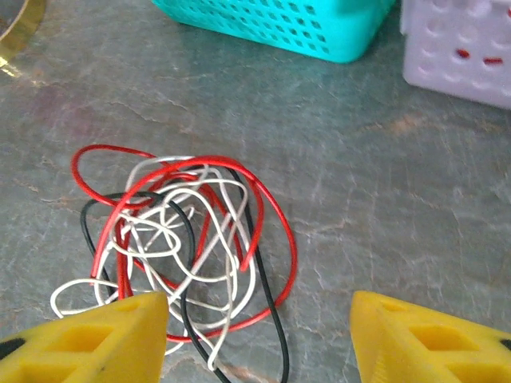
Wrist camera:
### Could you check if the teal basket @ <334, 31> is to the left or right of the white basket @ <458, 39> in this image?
Left

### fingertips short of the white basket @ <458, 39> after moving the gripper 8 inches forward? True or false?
False

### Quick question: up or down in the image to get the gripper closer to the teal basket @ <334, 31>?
Up

